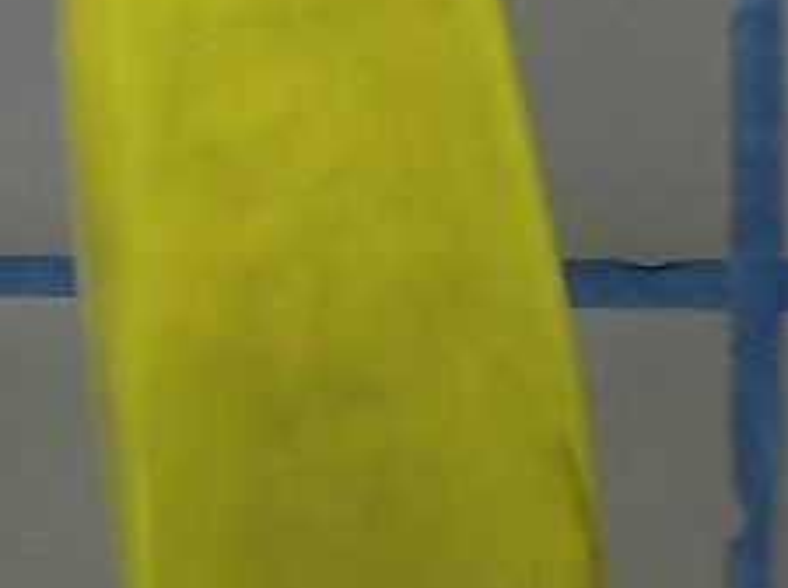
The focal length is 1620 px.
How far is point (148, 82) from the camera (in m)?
0.118
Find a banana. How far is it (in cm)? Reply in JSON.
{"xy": [351, 502], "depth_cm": 11.1}
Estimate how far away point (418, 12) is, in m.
0.119
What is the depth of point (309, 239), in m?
0.113
